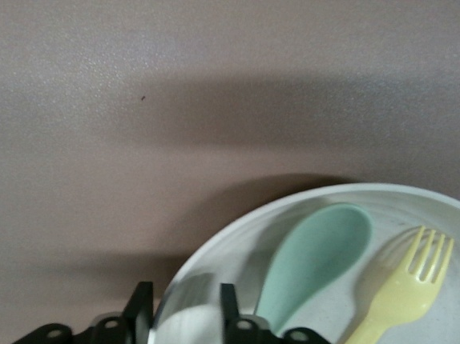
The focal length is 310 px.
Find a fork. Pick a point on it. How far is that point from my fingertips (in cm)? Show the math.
Where the fingertips would meet: pixel (186, 312), depth ≈ 16.4 cm
Fork: pixel (404, 296), depth ≈ 15.8 cm
Forward = object depth - fingertip depth = 15.8 - 16.4 = -0.6 cm
Right of the fingertips ≈ 11.2 cm
Down from the fingertips ≈ -1.0 cm
Distance = √(forward² + right² + down²) = √((-0.6)² + 11.2² + (-1.0)²) = 11.3 cm
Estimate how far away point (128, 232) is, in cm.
16.5
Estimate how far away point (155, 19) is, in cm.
13.5
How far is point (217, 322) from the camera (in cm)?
17.8
